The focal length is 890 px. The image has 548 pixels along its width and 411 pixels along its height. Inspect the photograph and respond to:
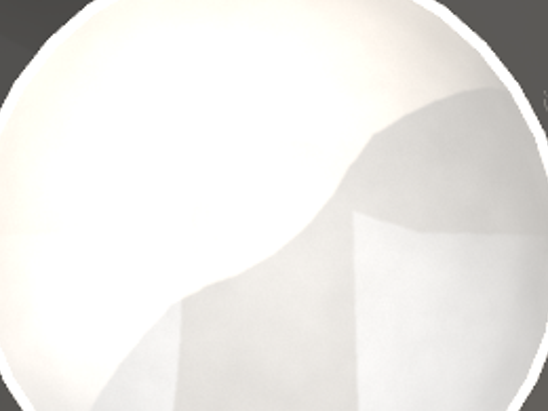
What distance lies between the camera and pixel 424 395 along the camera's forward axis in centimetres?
29.2

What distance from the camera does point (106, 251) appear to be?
0.310 meters

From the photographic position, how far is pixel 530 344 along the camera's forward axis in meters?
0.258

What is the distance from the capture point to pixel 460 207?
0.975 feet

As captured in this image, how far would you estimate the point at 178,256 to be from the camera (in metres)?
0.320

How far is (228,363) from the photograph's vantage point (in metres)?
0.318

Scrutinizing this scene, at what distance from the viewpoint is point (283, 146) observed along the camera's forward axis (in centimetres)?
31.5

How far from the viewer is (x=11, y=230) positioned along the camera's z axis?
0.918ft

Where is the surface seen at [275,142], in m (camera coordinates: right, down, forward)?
(0.001, -0.022, 0.316)

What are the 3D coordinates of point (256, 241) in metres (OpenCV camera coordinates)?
(-0.006, 0.013, 0.318)
